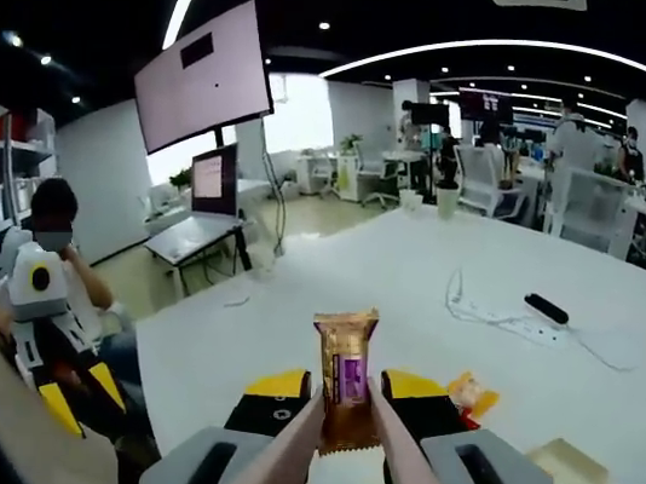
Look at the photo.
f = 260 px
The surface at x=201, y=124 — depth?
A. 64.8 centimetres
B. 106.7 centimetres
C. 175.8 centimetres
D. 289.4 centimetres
A.
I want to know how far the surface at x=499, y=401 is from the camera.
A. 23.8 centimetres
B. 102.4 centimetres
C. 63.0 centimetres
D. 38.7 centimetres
A.
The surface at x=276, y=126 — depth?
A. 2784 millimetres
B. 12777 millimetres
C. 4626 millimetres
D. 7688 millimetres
C.
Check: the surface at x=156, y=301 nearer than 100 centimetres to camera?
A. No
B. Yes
A.
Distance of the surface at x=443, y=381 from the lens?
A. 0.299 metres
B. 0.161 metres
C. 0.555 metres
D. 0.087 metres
A.
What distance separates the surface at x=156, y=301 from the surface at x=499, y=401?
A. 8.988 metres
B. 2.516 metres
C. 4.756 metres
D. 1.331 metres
B.
